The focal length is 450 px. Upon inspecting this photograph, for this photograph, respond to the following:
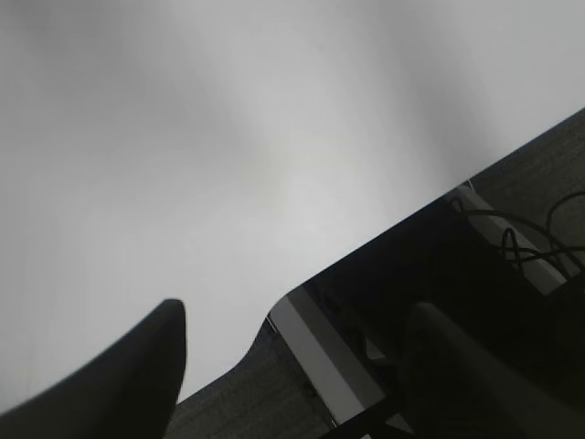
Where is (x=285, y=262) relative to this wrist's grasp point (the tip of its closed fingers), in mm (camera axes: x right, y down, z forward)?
(-7, 6, 173)

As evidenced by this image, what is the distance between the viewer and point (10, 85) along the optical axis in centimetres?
24.8

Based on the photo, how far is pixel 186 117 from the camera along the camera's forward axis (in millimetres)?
267

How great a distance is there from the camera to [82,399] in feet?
0.229

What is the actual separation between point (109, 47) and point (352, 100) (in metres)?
0.145

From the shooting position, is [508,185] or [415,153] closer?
[415,153]

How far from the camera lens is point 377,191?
0.297m

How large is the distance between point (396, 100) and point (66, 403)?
0.261 meters

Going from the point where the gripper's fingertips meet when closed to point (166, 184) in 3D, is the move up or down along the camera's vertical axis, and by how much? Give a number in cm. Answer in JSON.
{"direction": "up", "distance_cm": 4.4}

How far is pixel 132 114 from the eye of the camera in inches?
10.30

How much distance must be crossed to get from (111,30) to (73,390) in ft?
0.753

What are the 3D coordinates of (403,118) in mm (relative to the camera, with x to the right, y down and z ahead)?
(72, -56, 292)

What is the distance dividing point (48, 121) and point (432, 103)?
232 millimetres

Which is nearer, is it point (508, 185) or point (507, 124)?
point (507, 124)

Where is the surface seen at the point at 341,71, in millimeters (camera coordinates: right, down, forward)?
(30, -82, 279)

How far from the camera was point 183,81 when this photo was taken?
0.863ft

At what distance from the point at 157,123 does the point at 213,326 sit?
0.434ft

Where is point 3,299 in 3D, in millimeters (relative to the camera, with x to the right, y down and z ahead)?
(-170, 56, 266)

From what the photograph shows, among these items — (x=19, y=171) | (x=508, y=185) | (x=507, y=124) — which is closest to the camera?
(x=19, y=171)

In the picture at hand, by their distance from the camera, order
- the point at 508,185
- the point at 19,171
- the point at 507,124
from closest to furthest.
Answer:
the point at 19,171
the point at 507,124
the point at 508,185

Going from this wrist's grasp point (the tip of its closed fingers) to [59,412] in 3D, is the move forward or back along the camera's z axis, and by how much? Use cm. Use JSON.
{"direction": "back", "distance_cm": 5.4}

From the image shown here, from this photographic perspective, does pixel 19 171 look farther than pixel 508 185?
No

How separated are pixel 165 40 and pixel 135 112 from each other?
0.146 feet

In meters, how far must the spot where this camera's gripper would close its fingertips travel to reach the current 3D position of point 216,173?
0.171

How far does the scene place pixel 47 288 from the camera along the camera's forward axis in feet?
0.884

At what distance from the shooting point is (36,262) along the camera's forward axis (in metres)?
0.266

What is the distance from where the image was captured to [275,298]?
11.71 inches
